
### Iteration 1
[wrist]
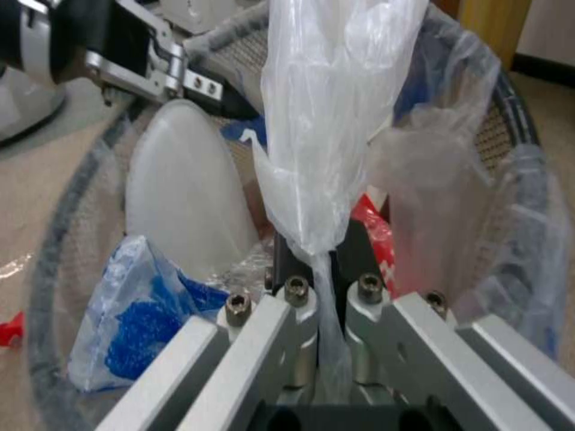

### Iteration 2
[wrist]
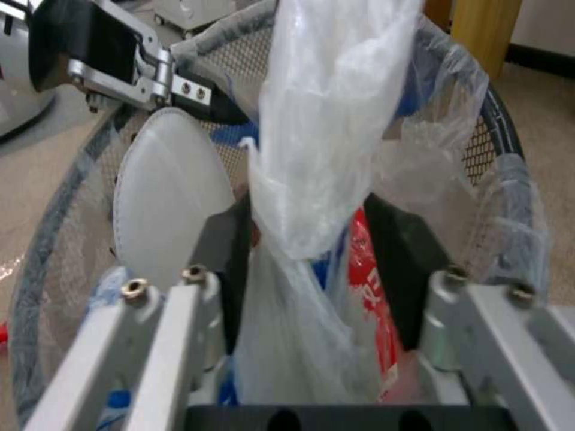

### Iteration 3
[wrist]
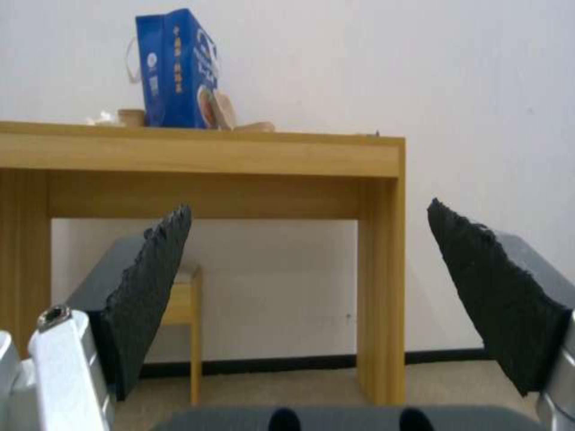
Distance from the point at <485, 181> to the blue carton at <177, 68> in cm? 149.0cm.
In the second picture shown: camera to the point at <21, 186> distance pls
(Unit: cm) 91.3cm.
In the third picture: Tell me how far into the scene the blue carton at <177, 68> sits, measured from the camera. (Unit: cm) 96.1cm.
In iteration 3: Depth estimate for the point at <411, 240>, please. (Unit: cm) 145.6cm.
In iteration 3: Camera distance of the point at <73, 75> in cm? 128.4cm.
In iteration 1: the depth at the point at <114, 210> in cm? 18.3cm.
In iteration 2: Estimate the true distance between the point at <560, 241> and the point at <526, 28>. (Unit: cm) 75.9cm.
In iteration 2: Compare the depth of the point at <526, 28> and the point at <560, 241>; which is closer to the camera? The point at <560, 241>.
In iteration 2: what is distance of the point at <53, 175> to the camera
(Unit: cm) 92.1cm.
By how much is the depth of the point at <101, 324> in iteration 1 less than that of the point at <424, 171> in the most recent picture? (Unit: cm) 135.5cm.
